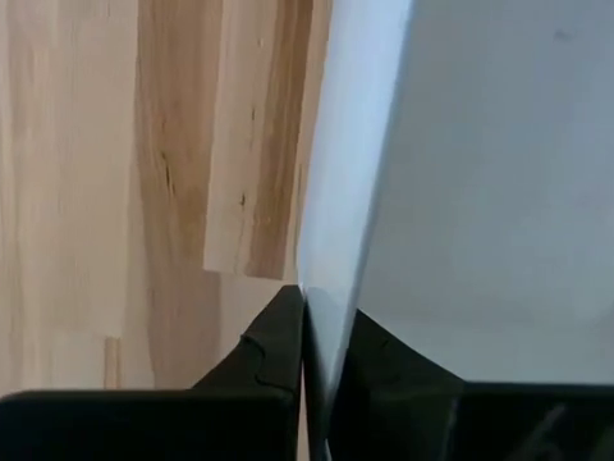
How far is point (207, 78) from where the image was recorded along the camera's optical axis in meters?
0.210

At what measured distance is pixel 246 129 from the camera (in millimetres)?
213

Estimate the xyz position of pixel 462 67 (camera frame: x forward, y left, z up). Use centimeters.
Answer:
(18.5, -6.7, 7.1)

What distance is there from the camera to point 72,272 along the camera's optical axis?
227mm

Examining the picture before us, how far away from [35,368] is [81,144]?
14.0 centimetres

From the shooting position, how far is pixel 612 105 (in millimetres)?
199

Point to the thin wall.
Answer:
[321, 256]

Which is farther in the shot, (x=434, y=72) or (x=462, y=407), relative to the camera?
(x=434, y=72)

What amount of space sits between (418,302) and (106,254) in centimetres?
16.8

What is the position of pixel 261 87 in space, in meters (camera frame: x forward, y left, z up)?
(0.210, 0.024, 0.073)

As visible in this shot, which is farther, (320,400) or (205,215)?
(205,215)

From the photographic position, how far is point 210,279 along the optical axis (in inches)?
8.90

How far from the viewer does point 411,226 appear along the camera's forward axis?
0.622 feet

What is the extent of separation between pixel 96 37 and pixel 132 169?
0.231 feet

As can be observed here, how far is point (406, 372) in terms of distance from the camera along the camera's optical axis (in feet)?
0.210

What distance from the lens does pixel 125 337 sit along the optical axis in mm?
232

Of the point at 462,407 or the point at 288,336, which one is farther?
the point at 288,336

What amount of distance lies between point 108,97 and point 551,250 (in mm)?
236
